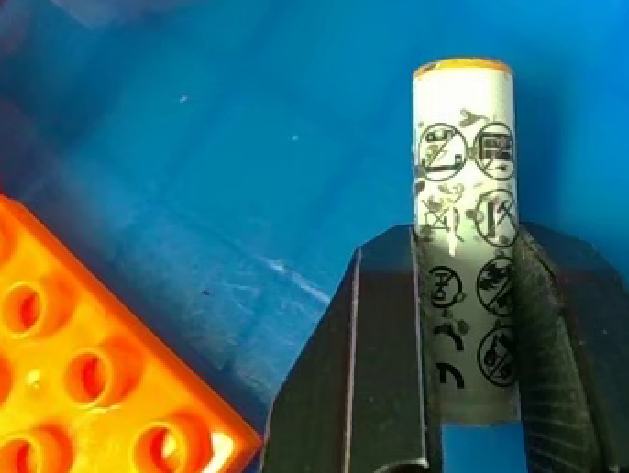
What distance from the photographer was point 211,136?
124 millimetres

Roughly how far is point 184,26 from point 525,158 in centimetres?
6.5

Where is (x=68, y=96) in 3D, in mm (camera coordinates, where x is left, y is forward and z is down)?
(45, 134, -26)

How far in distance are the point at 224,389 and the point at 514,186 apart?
0.054 m

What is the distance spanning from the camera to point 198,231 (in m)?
0.121

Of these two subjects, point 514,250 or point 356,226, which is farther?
point 356,226

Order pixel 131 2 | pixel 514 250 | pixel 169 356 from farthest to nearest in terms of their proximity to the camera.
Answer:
pixel 131 2
pixel 169 356
pixel 514 250

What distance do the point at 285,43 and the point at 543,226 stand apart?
0.055 metres

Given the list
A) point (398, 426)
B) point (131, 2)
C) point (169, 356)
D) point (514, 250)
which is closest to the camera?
point (398, 426)

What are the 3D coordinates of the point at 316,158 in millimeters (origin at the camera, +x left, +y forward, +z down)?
(0, 118, -13)

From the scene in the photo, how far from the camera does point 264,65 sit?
12.4 centimetres

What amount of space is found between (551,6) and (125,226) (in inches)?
3.12

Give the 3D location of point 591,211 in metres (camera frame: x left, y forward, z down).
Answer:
(-0.041, 0.104, -0.004)

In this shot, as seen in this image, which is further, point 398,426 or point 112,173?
point 112,173

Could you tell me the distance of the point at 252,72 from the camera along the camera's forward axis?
12.4 cm

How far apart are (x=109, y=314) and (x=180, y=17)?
0.181 ft

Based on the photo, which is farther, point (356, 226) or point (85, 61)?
point (85, 61)

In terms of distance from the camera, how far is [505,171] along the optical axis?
9.5 centimetres

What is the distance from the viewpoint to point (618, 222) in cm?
10.2

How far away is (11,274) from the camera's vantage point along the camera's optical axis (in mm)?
118

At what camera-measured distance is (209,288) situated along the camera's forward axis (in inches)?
4.67

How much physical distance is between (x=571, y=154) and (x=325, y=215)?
3.9 cm

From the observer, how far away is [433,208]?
96 mm
